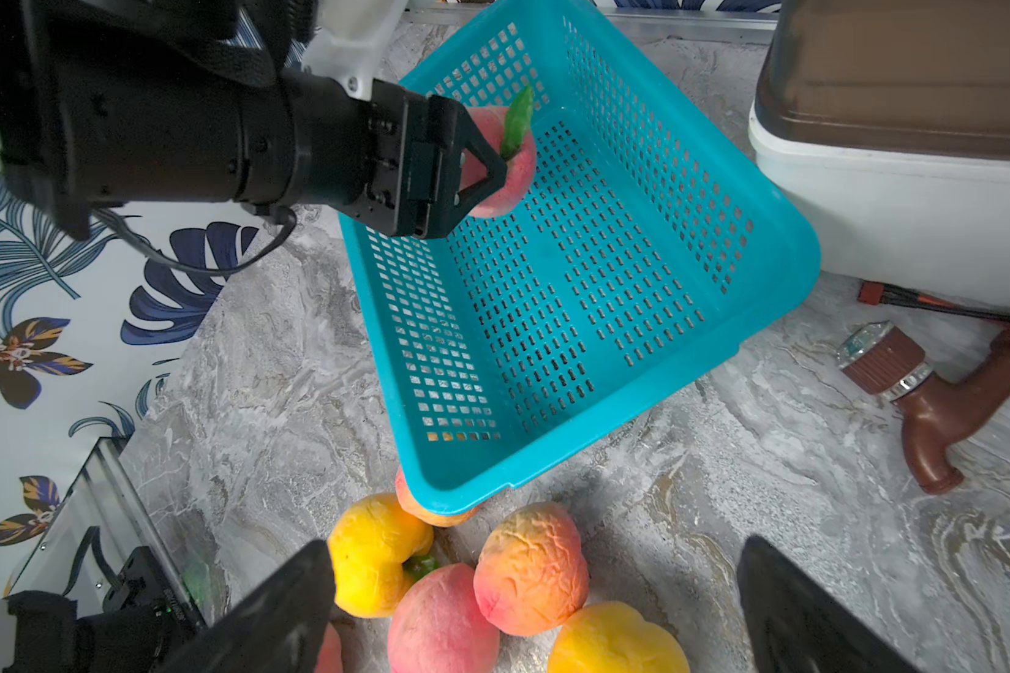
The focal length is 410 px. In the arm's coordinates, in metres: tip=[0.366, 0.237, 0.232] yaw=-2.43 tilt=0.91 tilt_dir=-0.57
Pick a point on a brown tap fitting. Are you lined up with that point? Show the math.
Brown tap fitting: pixel (947, 411)
Spot straight below the gripper: (649, 529)
Error right in the image ≈ 0.170 m
Error up in the image ≈ 0.059 m
Image right, in the arm's axes = (cos(yaw), sin(yaw)) = (cos(-2.43), sin(-2.43)) = (-0.757, -0.653)
Image up, in the arm's axes = (-sin(yaw), cos(yaw)) = (0.653, -0.757)
Move = error right × image right + error up × image up = 0.170 × (-0.757, -0.653) + 0.059 × (0.653, -0.757) = (-0.090, -0.156) m
Target = tip + move = (0.366, 0.237) + (-0.090, -0.156) = (0.276, 0.081) m
Length of the move = √((-0.090)² + (-0.156)²) = 0.180 m
Lined up (within 0.02 m)? 0.180 ≥ 0.02, so no
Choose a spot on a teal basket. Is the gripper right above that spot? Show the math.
Teal basket: pixel (543, 322)
Spot straight below the gripper: (649, 529)
Error right in the image ≈ -0.077 m
Error up in the image ≈ 0.153 m
Image right, in the arm's axes = (cos(yaw), sin(yaw)) = (cos(-2.43), sin(-2.43)) = (-0.757, -0.653)
Image up, in the arm's axes = (-sin(yaw), cos(yaw)) = (0.653, -0.757)
Move = error right × image right + error up × image up = -0.077 × (-0.757, -0.653) + 0.153 × (0.653, -0.757) = (0.158, -0.066) m
Target = tip + move = (0.366, 0.237) + (0.158, -0.066) = (0.524, 0.171) m
Length of the move = √(0.158² + (-0.066)²) = 0.171 m
Lined up (within 0.02 m)? 0.171 ≥ 0.02, so no
